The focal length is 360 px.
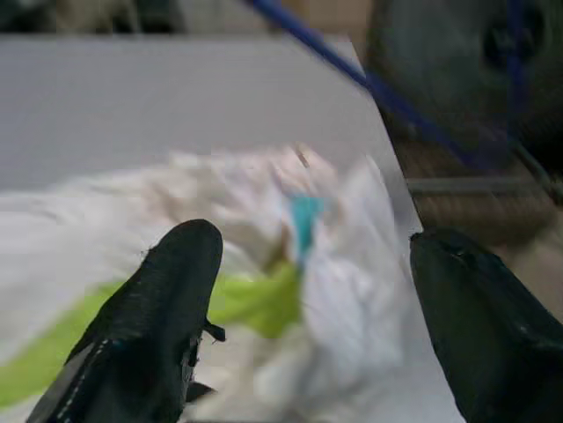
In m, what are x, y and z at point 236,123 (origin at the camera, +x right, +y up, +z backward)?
(-0.060, 0.112, -0.438)

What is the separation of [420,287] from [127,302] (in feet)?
0.239

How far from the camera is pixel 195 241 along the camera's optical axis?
0.279 ft

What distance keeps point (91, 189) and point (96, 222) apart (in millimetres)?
57

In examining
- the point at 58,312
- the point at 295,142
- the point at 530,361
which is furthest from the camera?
the point at 295,142

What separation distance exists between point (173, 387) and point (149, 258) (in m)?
0.026

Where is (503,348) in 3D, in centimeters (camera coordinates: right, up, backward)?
(3.9, -2.4, -6.3)

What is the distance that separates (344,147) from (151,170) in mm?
213

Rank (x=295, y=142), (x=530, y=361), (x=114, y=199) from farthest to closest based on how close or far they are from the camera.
(x=295, y=142)
(x=114, y=199)
(x=530, y=361)

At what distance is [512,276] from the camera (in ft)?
0.231

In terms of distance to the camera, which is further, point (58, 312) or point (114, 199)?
point (114, 199)

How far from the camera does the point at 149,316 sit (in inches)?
2.38

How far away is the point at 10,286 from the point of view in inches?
9.89

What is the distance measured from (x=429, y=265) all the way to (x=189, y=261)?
58 mm

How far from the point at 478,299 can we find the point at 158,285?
0.061 m

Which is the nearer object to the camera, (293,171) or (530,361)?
(530,361)

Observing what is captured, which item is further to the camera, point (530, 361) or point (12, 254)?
point (12, 254)

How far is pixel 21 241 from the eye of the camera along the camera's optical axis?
27.7cm

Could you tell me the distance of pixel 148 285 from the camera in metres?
0.066

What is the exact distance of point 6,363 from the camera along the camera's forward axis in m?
0.220

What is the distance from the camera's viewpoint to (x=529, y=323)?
0.200 feet

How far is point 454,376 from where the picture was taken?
0.079 metres

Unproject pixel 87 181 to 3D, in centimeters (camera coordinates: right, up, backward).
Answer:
(-19.7, 3.3, -35.3)
